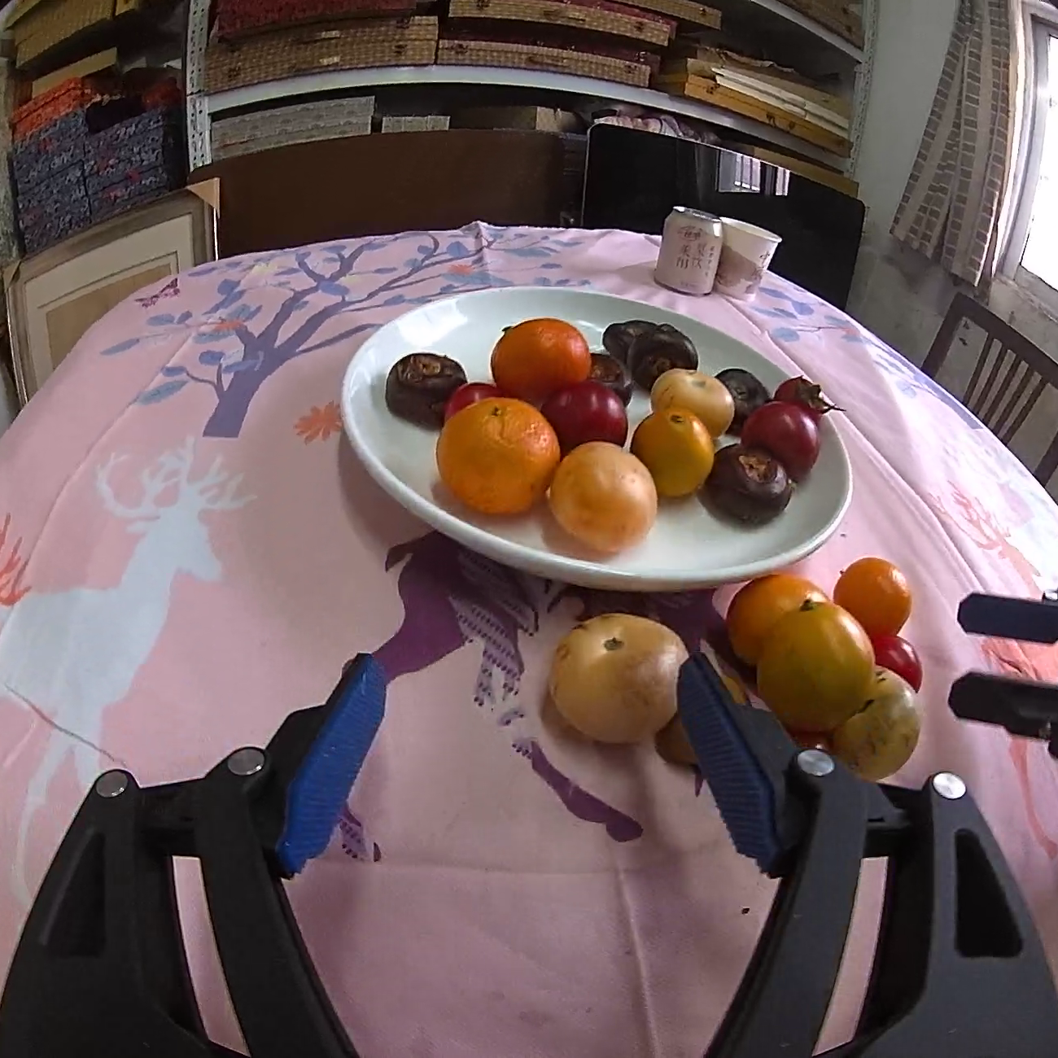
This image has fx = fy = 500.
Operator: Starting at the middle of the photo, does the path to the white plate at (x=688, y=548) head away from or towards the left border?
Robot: away from
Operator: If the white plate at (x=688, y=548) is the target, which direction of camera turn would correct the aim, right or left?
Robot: right
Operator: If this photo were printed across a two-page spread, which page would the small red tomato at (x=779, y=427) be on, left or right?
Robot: right
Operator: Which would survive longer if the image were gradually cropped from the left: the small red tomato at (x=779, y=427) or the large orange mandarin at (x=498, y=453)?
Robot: the small red tomato
